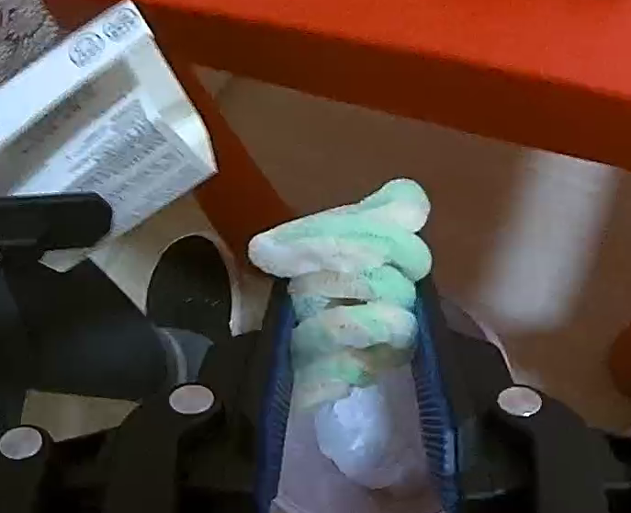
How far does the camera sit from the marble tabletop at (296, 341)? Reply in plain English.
I can't find the marble tabletop in this picture.

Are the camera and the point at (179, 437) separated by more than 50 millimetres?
yes

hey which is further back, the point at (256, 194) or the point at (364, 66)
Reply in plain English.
From the camera's viewpoint, the farther of the point at (256, 194) and the point at (364, 66) is the point at (256, 194).

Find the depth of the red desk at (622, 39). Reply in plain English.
The z-distance from the camera to the red desk at (622, 39) is 173 millimetres.

